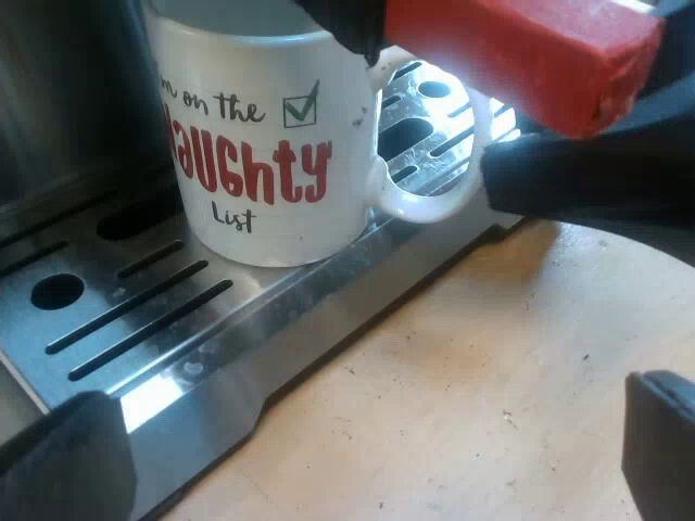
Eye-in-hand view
> How far apart, point to point, are the drip tray seen at 141,315 and the white mug seen at 255,163?
70 millimetres
> How far off is pixel 311,393 from pixel 413,22?
193 millimetres
> what is distance of the white mug seen at 255,163 to the camera
227 millimetres
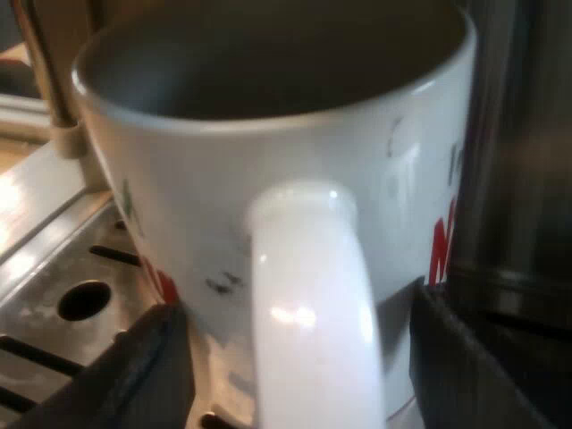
> How far apart, point to point, are pixel 173,409 and pixel 270,374?
37 millimetres
> How far off is pixel 525,391 from pixel 148,88?
121 millimetres
> what is distance of pixel 288,187 to the camera
96 millimetres
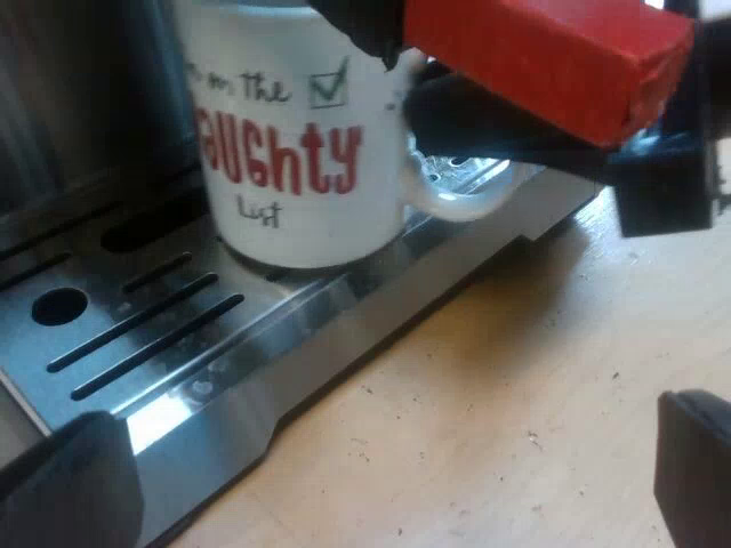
> How far apart, point to point, are the white mug seen at 297,172 and the wooden table seen at 514,388?
137 millimetres
> How far off is pixel 522,177 from pixel 474,418?
100 millimetres
> what is distance of the white mug seen at 297,172 to the camera
231 millimetres
